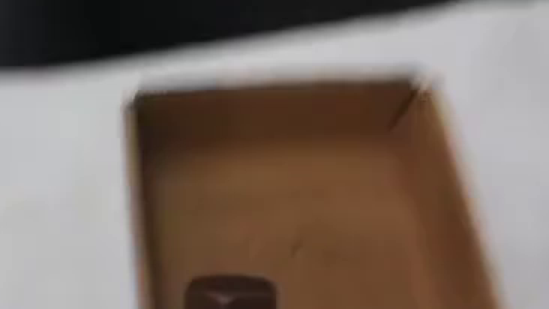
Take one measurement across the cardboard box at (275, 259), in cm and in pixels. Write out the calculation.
Physical span ≈ 15.1 cm
Opposite edges: (142, 271), (479, 243)
Span in the image = √((479 − 142)² + (271 − 243)²) = 338 px
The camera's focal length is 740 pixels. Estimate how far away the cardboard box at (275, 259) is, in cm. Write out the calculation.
Distance = focal length × physical span ÷ span in the image = 740 × 15.1 ÷ 338 = 33.1 cm
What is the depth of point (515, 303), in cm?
33.8
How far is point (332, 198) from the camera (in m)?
0.345
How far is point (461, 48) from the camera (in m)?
0.389
